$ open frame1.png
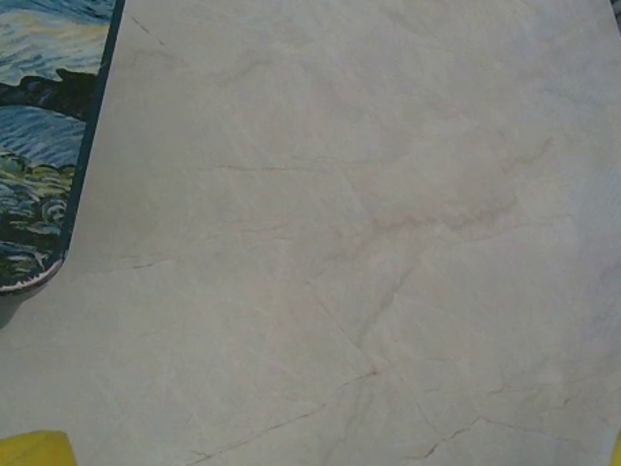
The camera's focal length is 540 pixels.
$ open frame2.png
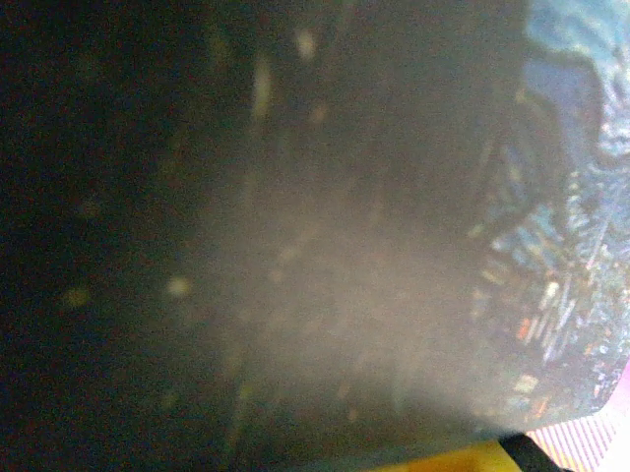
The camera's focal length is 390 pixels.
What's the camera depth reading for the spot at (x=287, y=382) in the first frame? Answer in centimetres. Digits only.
23.9

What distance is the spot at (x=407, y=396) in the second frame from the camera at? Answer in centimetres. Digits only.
4.4

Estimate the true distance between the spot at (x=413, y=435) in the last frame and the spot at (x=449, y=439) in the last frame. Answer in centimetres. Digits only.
0.7

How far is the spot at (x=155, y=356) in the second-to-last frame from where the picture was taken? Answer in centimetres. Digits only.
21.0

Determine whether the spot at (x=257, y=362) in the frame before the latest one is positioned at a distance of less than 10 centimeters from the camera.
No.

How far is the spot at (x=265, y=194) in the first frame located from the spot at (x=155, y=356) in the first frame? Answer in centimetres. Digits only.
9.5

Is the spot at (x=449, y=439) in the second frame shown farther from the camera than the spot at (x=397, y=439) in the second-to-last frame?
No.

